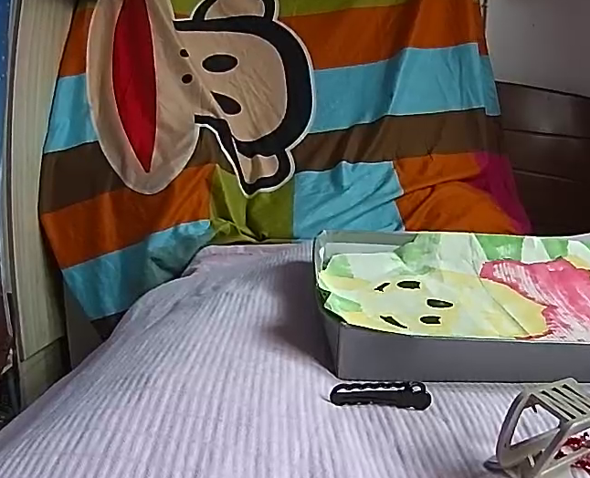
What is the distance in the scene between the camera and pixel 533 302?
0.480m

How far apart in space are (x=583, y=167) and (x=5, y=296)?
1750 mm

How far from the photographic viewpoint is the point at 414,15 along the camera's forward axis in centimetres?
160.4

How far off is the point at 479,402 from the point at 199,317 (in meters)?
0.192

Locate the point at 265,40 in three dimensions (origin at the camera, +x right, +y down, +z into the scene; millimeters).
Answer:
(-98, -600, 1620)

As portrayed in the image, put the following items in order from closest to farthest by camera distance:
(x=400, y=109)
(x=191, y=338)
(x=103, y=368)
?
1. (x=103, y=368)
2. (x=191, y=338)
3. (x=400, y=109)

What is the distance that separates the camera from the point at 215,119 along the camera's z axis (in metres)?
1.482

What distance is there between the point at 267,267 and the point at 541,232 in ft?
4.705

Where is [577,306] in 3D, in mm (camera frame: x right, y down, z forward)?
(265, 56, 479)

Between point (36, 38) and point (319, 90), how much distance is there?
0.801 meters

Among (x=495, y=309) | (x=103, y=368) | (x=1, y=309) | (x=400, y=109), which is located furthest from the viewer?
(x=400, y=109)

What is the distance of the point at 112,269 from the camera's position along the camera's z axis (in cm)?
136.7

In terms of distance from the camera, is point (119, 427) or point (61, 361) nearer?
point (119, 427)

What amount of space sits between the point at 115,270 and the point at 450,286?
104.8 cm

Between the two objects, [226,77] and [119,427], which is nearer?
[119,427]

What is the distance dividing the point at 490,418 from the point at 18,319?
130.0 cm

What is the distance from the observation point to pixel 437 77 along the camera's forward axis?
5.220 ft

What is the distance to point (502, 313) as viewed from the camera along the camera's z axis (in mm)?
448

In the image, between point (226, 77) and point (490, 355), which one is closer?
point (490, 355)

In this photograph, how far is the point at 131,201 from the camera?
135.4cm

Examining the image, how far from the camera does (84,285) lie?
138.3 centimetres

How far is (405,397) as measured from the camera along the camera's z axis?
0.957 ft

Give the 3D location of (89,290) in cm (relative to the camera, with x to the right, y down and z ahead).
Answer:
(-53.0, 11.6, 138.4)
